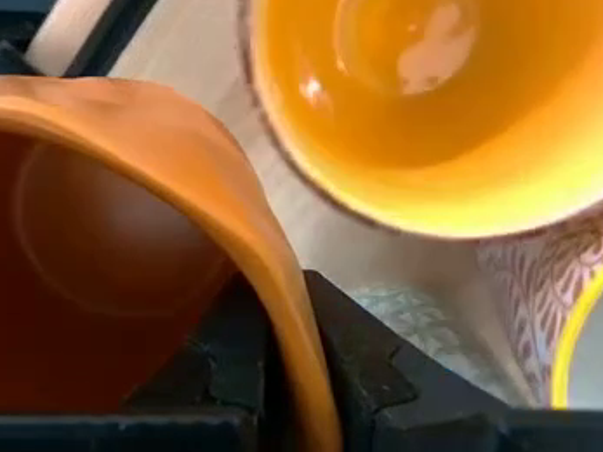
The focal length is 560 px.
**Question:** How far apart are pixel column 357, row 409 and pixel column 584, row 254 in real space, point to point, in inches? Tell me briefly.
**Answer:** approx 2.9 inches

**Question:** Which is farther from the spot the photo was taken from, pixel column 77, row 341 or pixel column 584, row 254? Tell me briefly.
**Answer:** Pixel column 77, row 341 is more distant.

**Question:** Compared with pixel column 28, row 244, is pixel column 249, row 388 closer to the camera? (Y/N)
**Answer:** Y

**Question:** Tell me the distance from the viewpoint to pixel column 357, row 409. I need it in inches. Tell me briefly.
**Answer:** The camera is 2.6 inches from pixel column 357, row 409.

